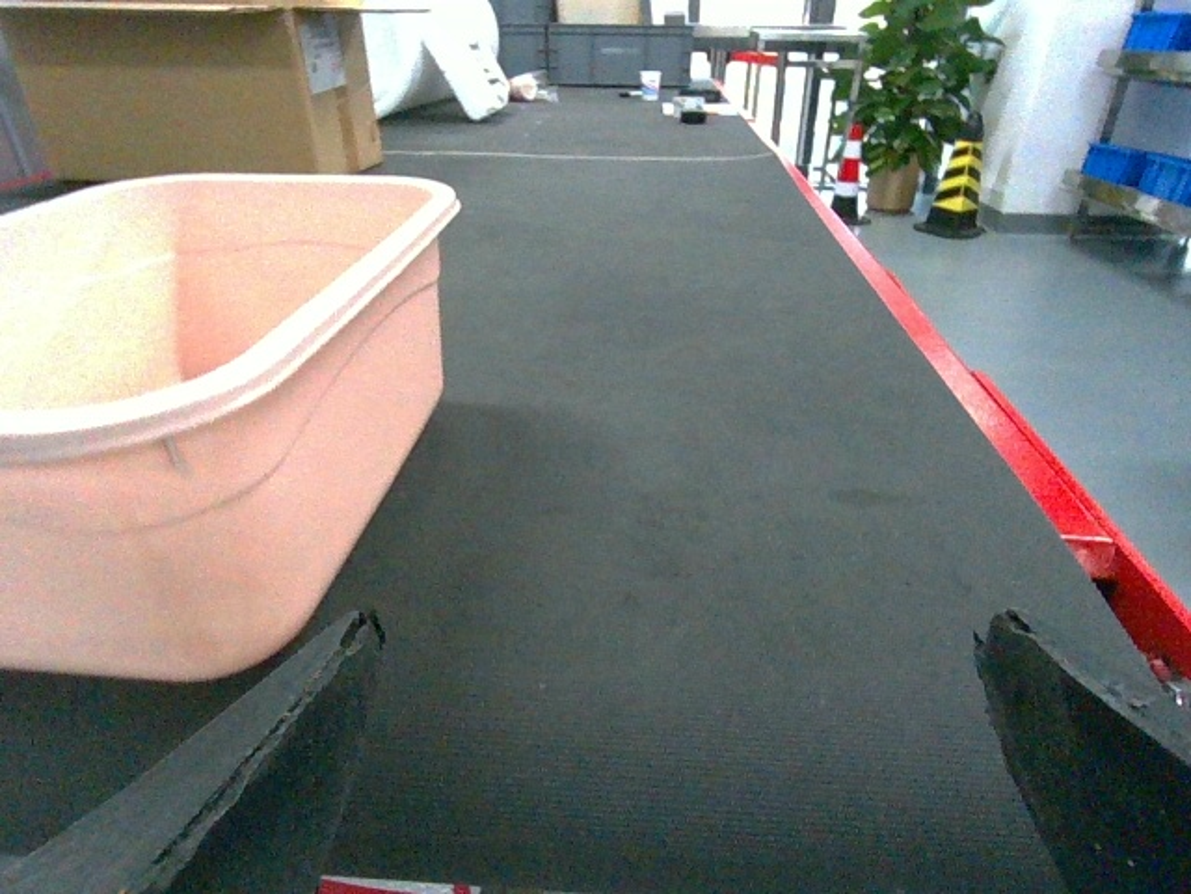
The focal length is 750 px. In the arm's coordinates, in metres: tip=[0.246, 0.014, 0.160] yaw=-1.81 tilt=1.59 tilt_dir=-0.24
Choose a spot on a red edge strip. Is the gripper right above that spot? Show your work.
Red edge strip: pixel (1147, 606)
Spot straight below the gripper: below the image
Gap right in the image ≈ 0.269 m
Gap up in the image ≈ 0.228 m
Image right, in the arm's axes = (cos(yaw), sin(yaw)) = (cos(-1.81), sin(-1.81)) = (-0.237, -0.972)
Image up, in the arm's axes = (-sin(yaw), cos(yaw)) = (0.972, -0.237)
Move = gap right × image right + gap up × image up = 0.269 × (-0.237, -0.972) + 0.228 × (0.972, -0.237) = (0.158, -0.316) m
New position = tip + move = (0.246, 0.014) + (0.158, -0.316) = (0.404, -0.302) m
Length of the move = √(0.158² + (-0.316)²) = 0.353 m
Lined up (within 0.02 m)? 0.353 ≥ 0.02, so no
